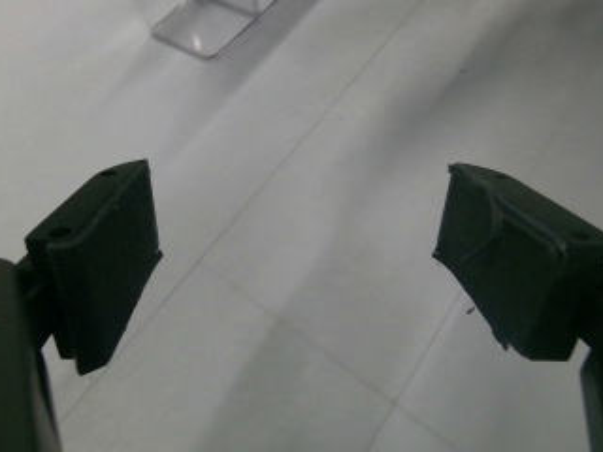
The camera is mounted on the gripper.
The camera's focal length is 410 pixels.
Point column 159, row 302 appears at a camera distance of 165 mm.
The distance between the camera and point column 2, row 93 comes out to 241 mm.
Of point column 317, row 385 and point column 404, row 130, the camera is farther from point column 404, row 130.
Depth-wise, of point column 398, row 430 and point column 268, row 313, the nearer is point column 398, row 430.
Point column 547, row 319 is at a depth of 77 mm.
Measured point to point, point column 159, row 302 and point column 268, row 313 are 46 mm apart.
